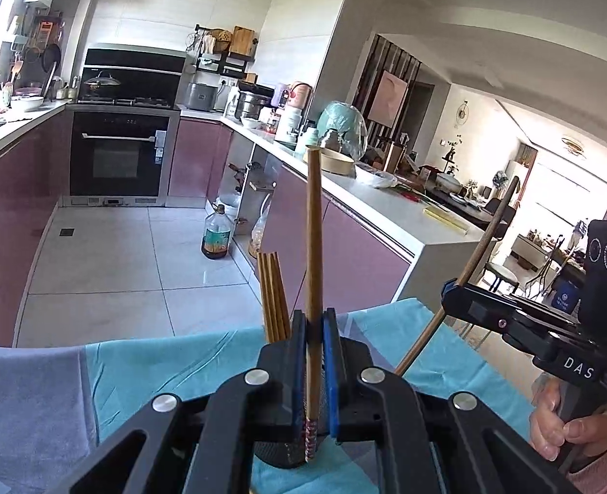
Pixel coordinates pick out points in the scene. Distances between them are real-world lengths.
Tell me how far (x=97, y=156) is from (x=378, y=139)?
3.209 meters

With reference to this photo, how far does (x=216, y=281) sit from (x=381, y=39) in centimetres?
330.5

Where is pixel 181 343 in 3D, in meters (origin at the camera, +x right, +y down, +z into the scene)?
(-0.159, 0.125, 0.353)

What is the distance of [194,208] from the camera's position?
2.360 metres

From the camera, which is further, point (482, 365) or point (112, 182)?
point (112, 182)

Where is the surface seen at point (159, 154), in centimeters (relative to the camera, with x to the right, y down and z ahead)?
(-108.1, -68.8, 198.4)

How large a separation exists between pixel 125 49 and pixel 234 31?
99.0cm

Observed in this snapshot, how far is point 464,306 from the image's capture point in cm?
15.3

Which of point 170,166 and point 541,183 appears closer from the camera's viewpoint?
point 170,166

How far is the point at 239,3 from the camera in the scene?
1998mm

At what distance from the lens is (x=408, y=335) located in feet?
1.694

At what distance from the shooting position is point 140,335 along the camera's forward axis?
1159 millimetres

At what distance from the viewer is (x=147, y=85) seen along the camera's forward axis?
1926 millimetres

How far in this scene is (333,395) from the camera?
0.248 ft

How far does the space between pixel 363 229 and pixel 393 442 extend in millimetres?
909

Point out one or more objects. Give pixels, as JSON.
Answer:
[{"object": "black mesh holder", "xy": [280, 456]}, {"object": "light brown chopstick", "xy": [313, 239]}]

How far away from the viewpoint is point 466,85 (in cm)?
360.8
